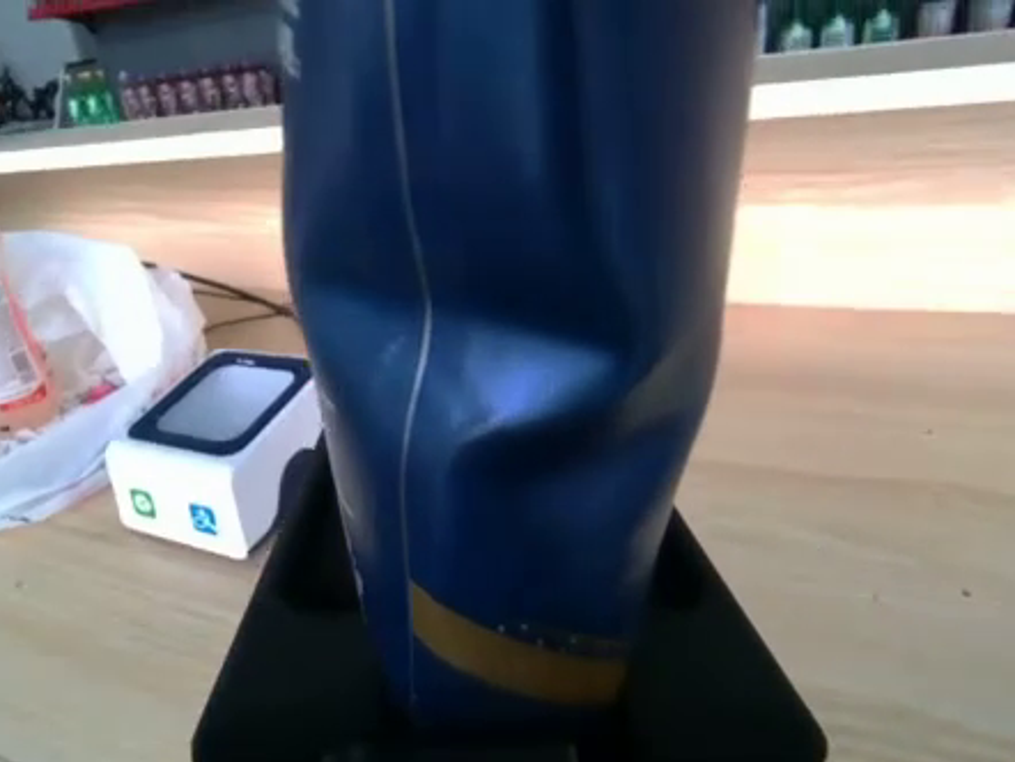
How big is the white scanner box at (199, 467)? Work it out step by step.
True span ~ 12.1 cm
Endpoints: (163, 537), (259, 355)
Span in pixels = sqrt((259 - 163)**2 + (537 - 355)**2) = 206 px
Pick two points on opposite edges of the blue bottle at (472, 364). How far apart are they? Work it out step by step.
True span ~ 3.1 cm
Endpoints: (313, 364), (715, 364)
Span in pixels = 715 - 313 = 402 px
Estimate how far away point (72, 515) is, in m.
0.455
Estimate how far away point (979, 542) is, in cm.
32.8
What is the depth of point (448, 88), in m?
0.044
